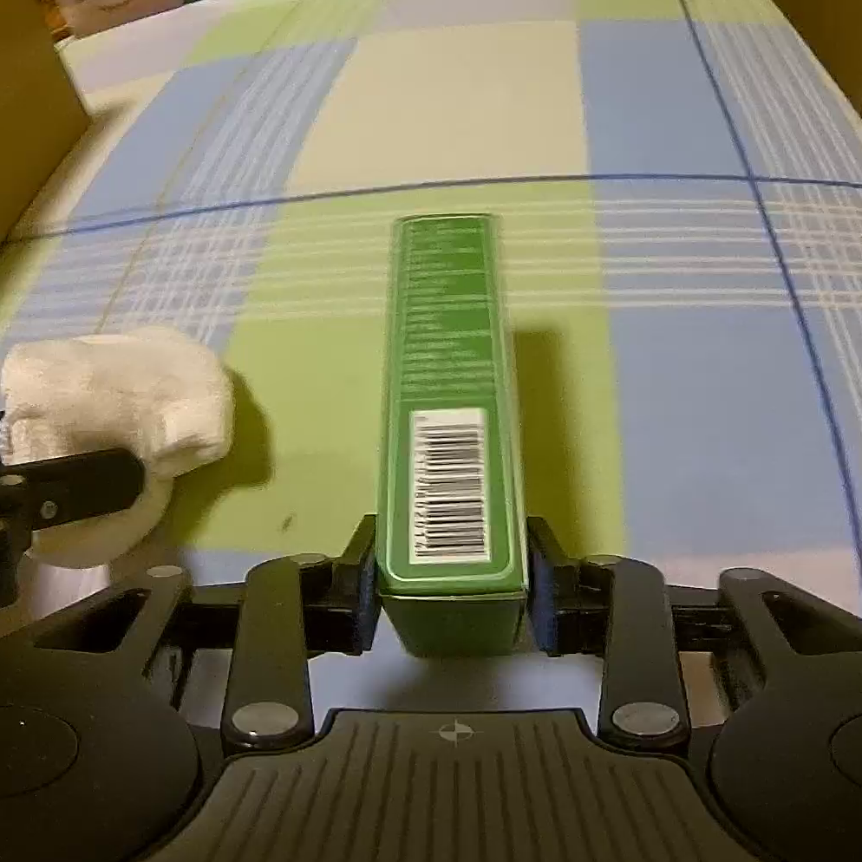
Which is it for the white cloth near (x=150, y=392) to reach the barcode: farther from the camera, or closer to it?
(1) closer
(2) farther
1
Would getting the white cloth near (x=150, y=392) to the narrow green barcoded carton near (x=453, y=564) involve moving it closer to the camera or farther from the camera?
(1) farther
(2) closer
2
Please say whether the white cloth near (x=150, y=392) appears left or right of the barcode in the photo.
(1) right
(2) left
2
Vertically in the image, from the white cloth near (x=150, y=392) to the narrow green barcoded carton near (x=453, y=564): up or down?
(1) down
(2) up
1
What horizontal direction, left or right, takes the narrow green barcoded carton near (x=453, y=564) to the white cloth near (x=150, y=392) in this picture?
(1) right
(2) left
2
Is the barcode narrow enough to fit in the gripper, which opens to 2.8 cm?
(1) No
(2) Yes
2
